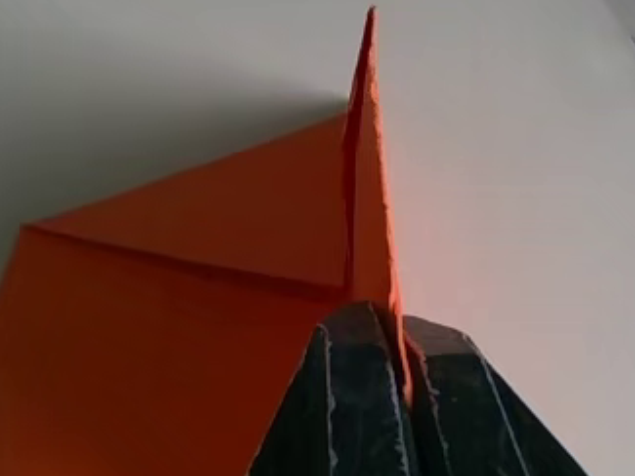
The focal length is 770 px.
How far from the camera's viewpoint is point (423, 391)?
0.239 ft

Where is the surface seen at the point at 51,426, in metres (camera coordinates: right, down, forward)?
(-0.047, 0.033, 0.135)

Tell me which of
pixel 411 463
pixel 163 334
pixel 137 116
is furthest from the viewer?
pixel 137 116

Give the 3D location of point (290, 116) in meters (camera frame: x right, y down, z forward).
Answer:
(-0.007, -0.029, 0.185)

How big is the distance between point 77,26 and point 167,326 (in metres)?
0.080

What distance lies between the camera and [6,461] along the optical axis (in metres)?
0.129

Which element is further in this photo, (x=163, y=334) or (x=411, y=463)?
(x=163, y=334)

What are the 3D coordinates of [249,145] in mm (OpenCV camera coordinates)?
(-16, -21, 175)

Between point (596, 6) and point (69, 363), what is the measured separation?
0.682 feet

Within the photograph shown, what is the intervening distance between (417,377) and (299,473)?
0.056 feet

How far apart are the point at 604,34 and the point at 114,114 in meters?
0.166

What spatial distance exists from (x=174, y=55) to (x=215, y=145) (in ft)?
0.094

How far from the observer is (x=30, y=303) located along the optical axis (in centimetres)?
14.6

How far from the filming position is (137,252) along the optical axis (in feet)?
0.509

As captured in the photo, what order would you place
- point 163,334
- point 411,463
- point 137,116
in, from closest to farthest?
point 411,463 < point 163,334 < point 137,116

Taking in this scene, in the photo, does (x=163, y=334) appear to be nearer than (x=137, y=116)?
Yes

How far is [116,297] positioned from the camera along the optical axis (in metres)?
0.150

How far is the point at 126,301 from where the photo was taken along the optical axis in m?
0.150

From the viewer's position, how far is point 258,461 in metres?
0.067

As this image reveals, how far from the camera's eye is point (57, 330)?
0.144 meters

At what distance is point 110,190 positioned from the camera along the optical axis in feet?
0.526
